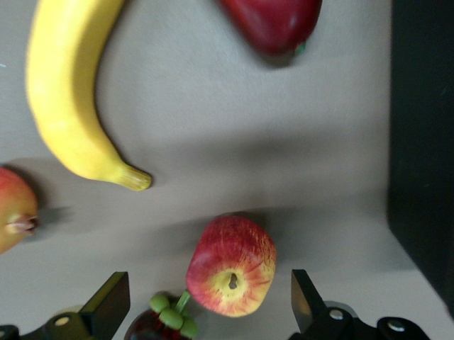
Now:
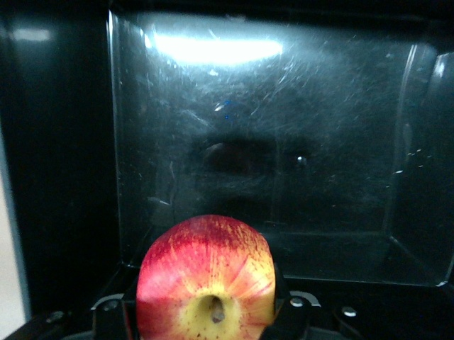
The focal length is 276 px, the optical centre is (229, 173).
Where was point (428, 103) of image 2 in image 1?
out of view
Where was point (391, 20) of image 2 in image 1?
out of view
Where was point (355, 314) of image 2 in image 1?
on the gripper
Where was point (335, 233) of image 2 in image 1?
out of view
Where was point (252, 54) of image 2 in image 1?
out of view
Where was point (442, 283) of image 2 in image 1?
out of view
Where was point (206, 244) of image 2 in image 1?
moved
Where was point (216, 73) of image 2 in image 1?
out of view
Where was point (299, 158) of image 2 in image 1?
out of view
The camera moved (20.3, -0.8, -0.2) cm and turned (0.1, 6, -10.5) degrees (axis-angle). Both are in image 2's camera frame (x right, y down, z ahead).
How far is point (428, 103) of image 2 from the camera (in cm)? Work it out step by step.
Same point in image 1: out of view, so can't triangulate
Depth ≈ 20.9 cm
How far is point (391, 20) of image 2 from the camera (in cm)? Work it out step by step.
Same point in image 1: out of view, so can't triangulate
Depth ≈ 19.1 cm
